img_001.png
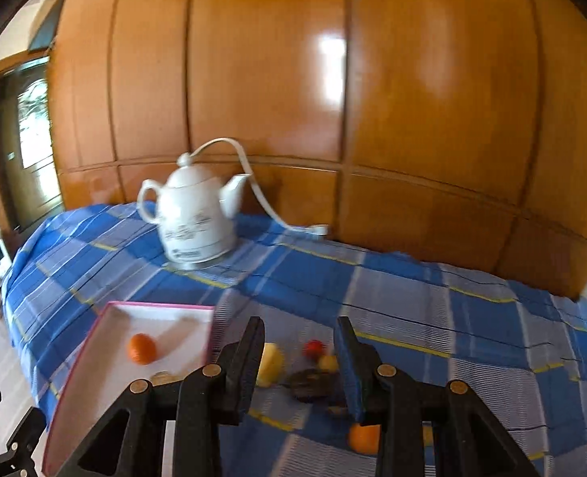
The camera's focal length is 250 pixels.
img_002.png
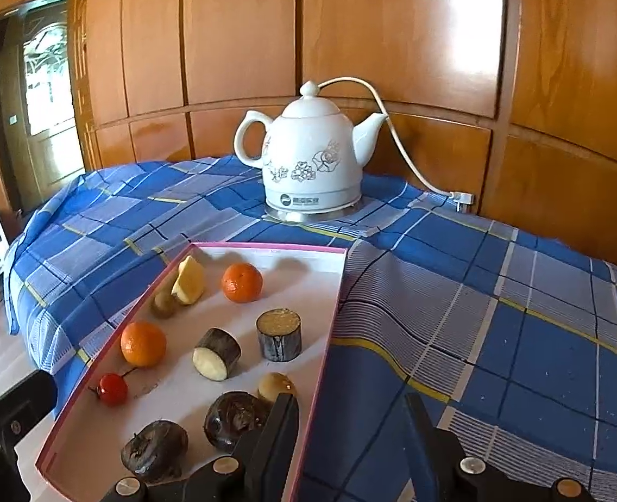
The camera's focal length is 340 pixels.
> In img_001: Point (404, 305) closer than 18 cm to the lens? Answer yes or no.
no
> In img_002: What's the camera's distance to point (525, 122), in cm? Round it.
41 cm
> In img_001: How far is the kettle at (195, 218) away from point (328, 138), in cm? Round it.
28 cm
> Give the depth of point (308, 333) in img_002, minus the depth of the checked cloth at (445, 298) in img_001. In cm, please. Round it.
-8 cm
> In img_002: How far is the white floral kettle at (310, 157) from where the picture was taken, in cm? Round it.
43 cm
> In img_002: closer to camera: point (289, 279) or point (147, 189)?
point (289, 279)
